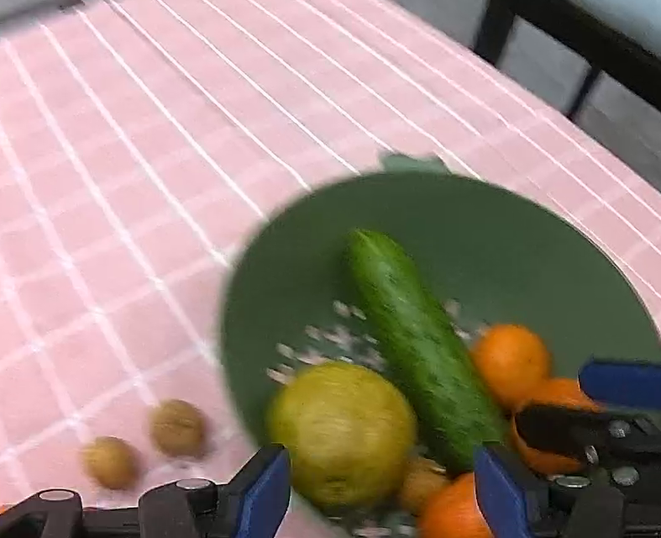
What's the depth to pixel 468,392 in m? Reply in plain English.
Looks like 0.272 m.

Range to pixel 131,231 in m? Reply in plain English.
0.360 m, roughly.

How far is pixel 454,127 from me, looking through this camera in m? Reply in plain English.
0.469 m from the camera.

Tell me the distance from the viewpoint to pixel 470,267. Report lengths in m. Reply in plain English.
0.329 m.

